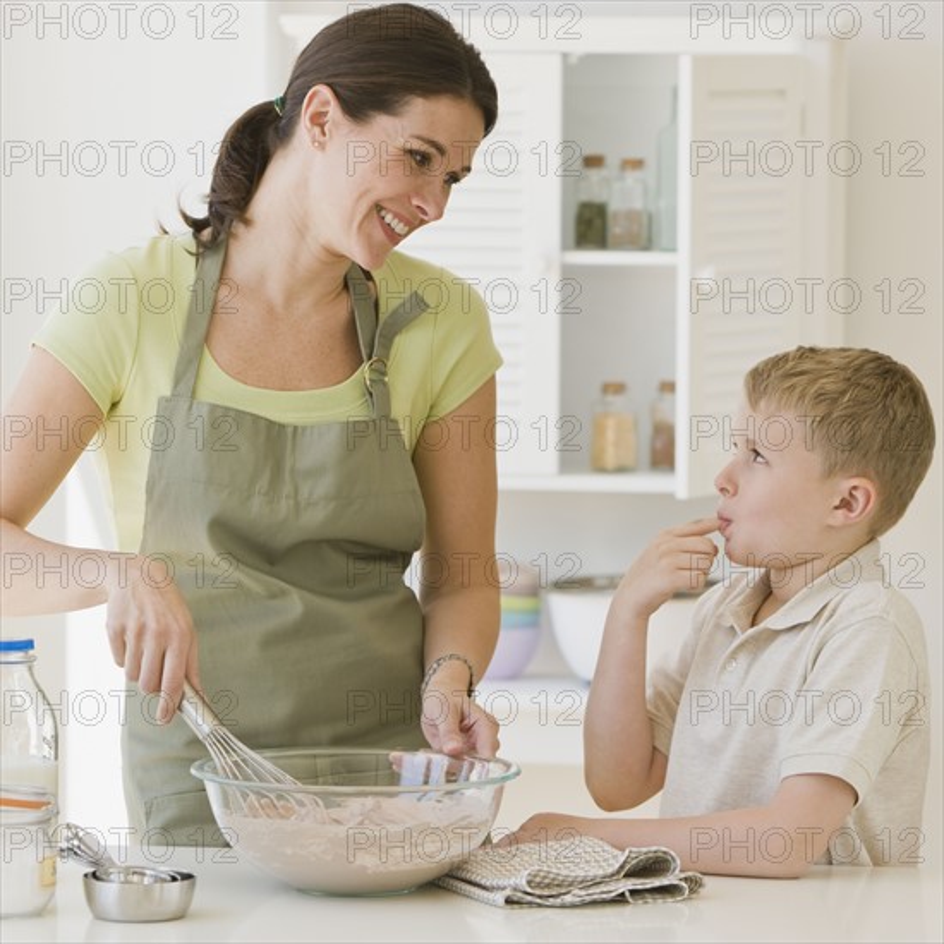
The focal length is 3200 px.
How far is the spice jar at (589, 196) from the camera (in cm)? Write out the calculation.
Endpoints: (593, 153), (589, 249)
Physical size ~ 12.0 cm
Size in the image = sqrt((593 - 589)**2 + (249 - 153)**2) = 96 px
Distance from the camera = focal length * physical size / size in the image = 3200 * 12.0 / 96 = 400.0 cm
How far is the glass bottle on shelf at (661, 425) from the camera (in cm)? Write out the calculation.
Endpoints: (662, 380), (662, 471)
Physical size ~ 11.5 cm
Size in the image = 471 - 380 = 91 px
Distance from the camera = focal length * physical size / size in the image = 3200 * 11.5 / 91 = 404.4 cm
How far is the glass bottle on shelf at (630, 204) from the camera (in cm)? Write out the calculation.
Endpoints: (628, 157), (628, 251)
Physical size ~ 11.6 cm
Size in the image = 251 - 157 = 94 px
Distance from the camera = focal length * physical size / size in the image = 3200 * 11.6 / 94 = 394.9 cm
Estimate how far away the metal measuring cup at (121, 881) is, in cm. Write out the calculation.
Endpoints: (57, 848), (191, 905)
Physical size ~ 10.7 cm
Size in the image = sqrt((191 - 57)**2 + (905 - 848)**2) = 146 px
Distance from the camera = focal length * physical size / size in the image = 3200 * 10.7 / 146 = 234.5 cm
